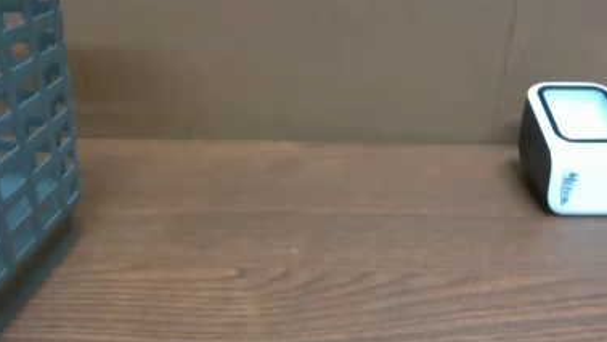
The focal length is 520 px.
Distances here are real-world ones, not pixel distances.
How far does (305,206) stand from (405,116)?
0.196 meters

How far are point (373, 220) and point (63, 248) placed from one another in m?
0.261

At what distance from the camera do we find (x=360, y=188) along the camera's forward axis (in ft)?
1.695

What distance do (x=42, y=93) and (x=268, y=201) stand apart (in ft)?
0.699

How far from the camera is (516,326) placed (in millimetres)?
337

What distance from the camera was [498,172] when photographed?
54.3cm

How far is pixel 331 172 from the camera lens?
21.70 inches

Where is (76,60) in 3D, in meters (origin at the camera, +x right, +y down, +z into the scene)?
(-0.264, -0.128, 0.631)

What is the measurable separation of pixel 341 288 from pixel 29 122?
24.3cm

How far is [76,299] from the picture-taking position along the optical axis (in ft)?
1.227

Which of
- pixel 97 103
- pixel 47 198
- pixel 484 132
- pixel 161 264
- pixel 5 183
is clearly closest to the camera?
pixel 5 183

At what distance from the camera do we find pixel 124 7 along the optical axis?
59.9 centimetres

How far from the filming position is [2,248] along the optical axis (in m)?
0.328

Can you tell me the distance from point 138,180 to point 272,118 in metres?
0.176

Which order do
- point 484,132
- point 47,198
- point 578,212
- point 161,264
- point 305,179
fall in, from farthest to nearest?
point 484,132
point 305,179
point 578,212
point 161,264
point 47,198

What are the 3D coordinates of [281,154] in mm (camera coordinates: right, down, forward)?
(-23, -17, 591)

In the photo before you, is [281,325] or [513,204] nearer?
[281,325]

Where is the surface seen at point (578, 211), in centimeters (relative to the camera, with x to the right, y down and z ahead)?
(24.8, 3.6, 45.6)

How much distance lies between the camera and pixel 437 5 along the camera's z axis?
557mm

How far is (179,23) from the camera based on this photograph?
600mm

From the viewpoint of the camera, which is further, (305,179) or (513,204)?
(305,179)

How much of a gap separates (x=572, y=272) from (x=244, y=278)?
0.252 meters

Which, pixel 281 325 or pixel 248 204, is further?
pixel 248 204
